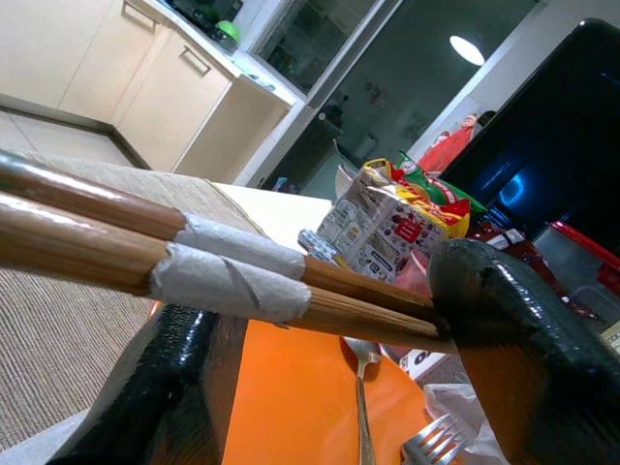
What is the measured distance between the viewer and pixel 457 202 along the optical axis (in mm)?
495

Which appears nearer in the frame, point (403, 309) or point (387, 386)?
point (403, 309)

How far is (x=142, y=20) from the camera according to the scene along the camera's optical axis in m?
1.768

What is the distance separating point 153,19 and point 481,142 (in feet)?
5.679

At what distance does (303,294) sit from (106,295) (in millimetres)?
174

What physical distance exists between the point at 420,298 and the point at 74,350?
15.0 cm

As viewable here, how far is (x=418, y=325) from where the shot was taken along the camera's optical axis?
85mm

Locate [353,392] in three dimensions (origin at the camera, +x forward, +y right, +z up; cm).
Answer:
(26.9, 3.0, -11.5)

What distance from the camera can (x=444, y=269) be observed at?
0.308ft

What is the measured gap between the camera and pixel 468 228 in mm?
525

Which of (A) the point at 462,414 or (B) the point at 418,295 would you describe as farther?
(A) the point at 462,414

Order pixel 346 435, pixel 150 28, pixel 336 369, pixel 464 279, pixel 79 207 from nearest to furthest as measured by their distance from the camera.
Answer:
1. pixel 79 207
2. pixel 464 279
3. pixel 346 435
4. pixel 336 369
5. pixel 150 28

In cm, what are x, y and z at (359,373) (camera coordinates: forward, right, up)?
(28.6, 3.7, -10.8)

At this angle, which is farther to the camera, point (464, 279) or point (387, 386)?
point (387, 386)

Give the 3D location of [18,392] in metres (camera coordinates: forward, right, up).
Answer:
(0.138, -0.103, -0.059)

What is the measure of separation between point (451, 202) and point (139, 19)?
1794 millimetres

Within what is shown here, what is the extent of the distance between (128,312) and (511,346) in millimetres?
188

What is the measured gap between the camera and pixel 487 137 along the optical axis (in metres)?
0.616

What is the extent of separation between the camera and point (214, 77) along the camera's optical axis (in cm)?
174.6

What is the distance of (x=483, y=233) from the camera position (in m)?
0.524

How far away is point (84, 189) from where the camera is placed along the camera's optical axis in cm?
5.1

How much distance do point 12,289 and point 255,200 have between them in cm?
32.7

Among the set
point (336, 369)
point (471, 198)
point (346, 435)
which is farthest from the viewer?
point (471, 198)
